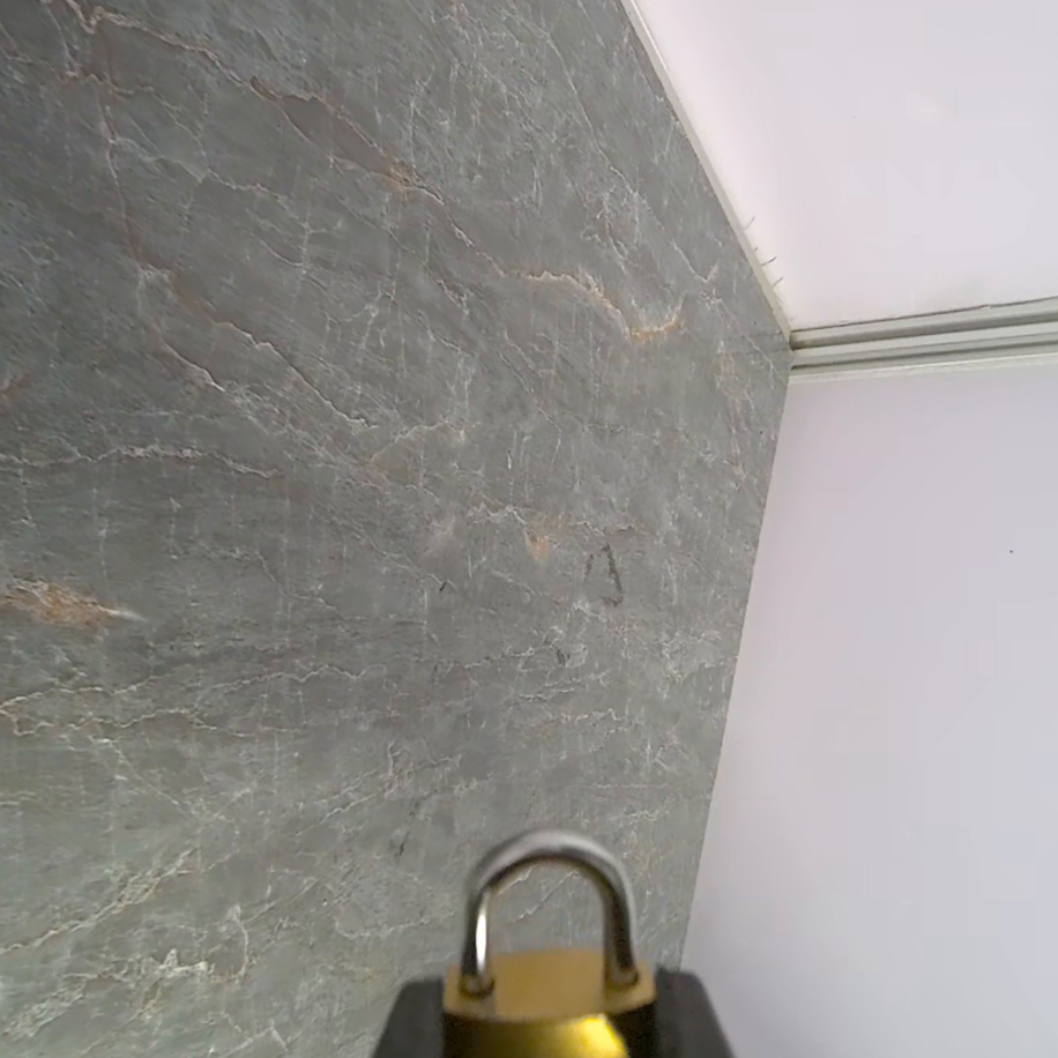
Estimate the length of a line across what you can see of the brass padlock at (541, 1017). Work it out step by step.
Real size ≈ 2.2 cm
Endpoints: (444, 1017), (652, 1017)
Size in pixels = 652 - 444 = 208 px
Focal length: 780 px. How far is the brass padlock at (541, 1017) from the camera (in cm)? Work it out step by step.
Depth = focal length * real size / size in pixels = 780 * 2.2 / 208 = 8.3 cm
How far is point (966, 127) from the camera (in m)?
0.53
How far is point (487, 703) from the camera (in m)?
0.40
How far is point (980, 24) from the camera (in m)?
0.47
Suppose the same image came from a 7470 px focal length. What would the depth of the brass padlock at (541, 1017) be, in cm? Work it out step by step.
Depth = focal length * real size / size in pixels = 7470 * 2.2 / 208 = 79.0 cm
